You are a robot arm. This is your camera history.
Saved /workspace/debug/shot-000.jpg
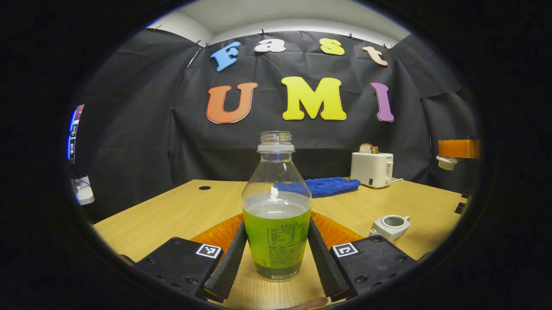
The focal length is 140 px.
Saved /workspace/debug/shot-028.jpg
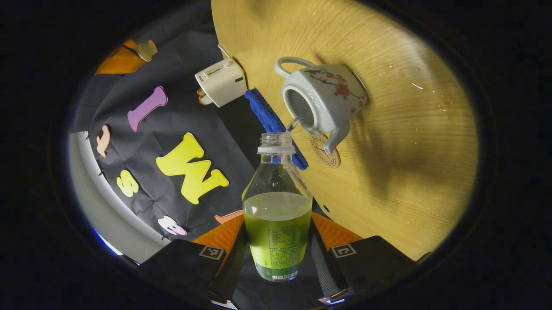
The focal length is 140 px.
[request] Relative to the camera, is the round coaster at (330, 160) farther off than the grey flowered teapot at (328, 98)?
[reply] yes
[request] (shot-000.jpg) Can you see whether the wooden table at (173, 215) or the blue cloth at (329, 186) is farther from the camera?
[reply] the blue cloth
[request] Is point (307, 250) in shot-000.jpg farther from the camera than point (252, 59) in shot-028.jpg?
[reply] no
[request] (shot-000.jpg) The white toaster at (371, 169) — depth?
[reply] 461mm
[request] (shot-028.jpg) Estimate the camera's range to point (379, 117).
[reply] 104mm
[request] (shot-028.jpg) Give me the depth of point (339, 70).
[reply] 83mm
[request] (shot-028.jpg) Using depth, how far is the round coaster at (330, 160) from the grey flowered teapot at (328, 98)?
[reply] 225mm
